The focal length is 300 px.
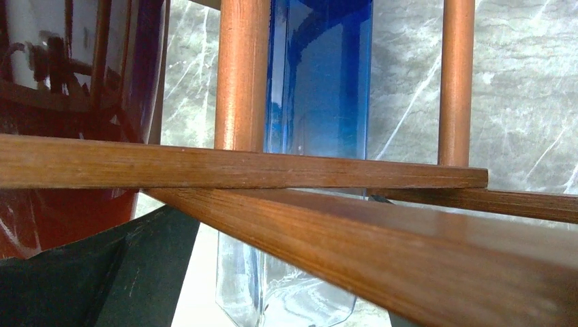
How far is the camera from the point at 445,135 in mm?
130

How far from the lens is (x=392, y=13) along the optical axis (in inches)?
8.70

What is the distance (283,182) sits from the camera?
7.3 centimetres

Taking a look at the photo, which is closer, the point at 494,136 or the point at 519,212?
the point at 519,212

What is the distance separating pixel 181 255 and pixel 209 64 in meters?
0.17

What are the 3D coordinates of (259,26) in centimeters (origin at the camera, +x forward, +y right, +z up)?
(7.6, -0.9, 3.5)

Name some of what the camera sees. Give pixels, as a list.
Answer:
- clear blue bottle [320, 82]

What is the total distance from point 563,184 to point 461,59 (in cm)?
14.4

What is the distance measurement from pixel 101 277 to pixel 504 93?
0.25 m

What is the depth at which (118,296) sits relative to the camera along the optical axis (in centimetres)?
8.0

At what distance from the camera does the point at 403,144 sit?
21.8 cm

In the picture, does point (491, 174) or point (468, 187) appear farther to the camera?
point (491, 174)

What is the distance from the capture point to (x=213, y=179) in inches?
2.54

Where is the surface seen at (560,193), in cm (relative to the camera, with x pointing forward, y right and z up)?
(20.0, 18.2, -2.1)

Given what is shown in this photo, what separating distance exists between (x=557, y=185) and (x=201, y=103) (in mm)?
270

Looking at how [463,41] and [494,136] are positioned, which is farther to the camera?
[494,136]

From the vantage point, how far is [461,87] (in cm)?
12.9

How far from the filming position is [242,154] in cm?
6.8
